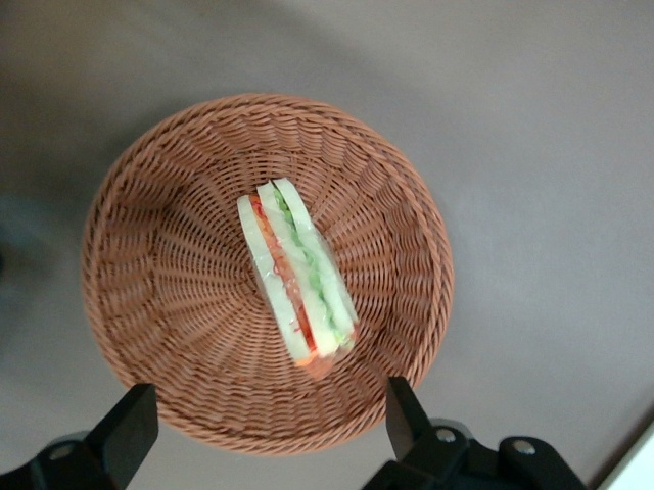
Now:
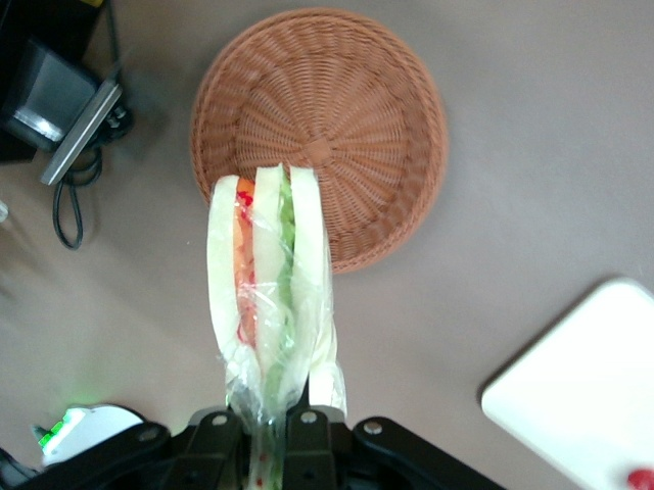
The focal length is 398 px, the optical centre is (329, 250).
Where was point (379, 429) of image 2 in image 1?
on the gripper
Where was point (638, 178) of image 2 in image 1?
out of view
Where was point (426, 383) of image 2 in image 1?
out of view
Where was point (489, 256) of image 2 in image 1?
[521, 381]
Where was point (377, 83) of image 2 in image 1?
[343, 181]
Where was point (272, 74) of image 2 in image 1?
[192, 183]
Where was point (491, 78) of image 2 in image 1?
[488, 157]
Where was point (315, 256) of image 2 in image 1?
moved
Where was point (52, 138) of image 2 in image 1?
out of view
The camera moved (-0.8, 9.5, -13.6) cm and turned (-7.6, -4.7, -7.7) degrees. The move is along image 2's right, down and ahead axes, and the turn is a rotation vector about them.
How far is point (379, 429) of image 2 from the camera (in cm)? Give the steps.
Same point in image 1: it moves with the camera, so can't triangulate
Estimated depth ≈ 10.7 cm
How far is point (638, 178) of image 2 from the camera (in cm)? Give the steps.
Same point in image 1: out of view, so can't triangulate
Estimated depth ≈ 46.8 cm
